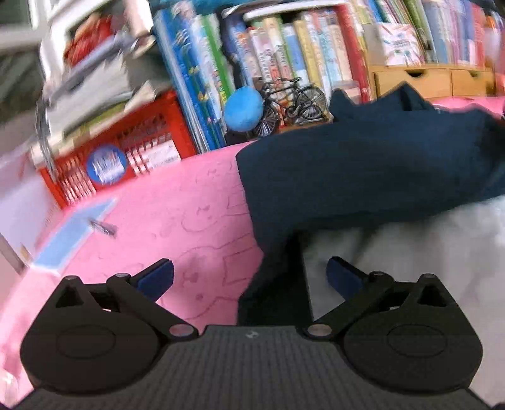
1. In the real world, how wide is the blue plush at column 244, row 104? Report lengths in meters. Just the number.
0.062
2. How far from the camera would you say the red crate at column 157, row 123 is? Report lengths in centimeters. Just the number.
36.0
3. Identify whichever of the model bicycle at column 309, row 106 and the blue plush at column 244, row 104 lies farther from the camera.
model bicycle
